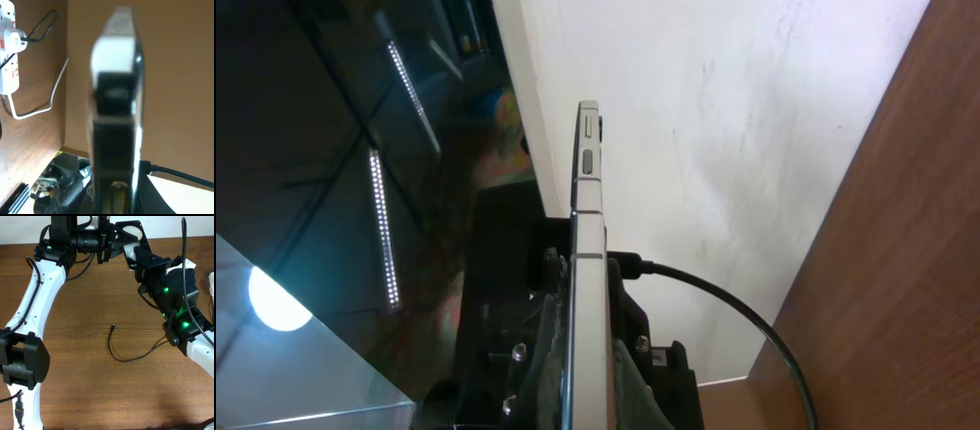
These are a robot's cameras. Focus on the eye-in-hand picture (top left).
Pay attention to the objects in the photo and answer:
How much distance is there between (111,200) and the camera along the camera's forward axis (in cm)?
6.0

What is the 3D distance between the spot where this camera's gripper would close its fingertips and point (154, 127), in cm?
76.8

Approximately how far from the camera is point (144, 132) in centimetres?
85.8

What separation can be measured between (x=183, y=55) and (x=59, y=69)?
19.33 inches

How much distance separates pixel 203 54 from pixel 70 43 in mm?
537

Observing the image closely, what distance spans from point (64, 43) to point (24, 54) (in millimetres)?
275

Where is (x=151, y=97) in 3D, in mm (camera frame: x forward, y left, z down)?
(795, -188, -41)

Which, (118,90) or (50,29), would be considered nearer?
(118,90)

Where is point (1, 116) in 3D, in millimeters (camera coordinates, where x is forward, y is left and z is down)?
(513, 266, 25)

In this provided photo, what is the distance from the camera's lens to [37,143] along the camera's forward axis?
720mm

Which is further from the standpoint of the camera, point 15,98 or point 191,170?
point 191,170

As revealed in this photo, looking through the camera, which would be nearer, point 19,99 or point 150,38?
point 19,99

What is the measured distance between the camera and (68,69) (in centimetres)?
87.0

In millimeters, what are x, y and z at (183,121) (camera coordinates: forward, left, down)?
(784, -321, 59)

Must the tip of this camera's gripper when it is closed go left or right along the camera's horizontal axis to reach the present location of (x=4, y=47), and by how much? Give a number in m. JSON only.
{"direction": "left", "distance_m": 0.217}

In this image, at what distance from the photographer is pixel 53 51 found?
726 mm

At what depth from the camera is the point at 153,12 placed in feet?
2.292

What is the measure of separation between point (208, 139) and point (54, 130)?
26.01 inches

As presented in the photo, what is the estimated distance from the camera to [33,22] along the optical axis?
1.893 ft

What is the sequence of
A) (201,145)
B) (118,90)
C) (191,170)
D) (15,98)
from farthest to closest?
(191,170) > (201,145) > (15,98) > (118,90)

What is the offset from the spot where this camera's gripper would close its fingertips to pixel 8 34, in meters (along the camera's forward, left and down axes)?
(0.314, 0.206, -0.181)

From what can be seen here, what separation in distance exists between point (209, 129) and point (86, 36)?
2.087 ft

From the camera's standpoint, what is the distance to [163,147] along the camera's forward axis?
852 mm

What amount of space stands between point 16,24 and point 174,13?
1.710 ft

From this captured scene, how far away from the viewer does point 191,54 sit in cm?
70.1

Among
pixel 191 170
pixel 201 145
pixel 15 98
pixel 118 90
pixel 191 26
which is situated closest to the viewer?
pixel 118 90

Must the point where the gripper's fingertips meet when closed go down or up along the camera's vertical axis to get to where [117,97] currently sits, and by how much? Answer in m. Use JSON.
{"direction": "up", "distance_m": 0.036}
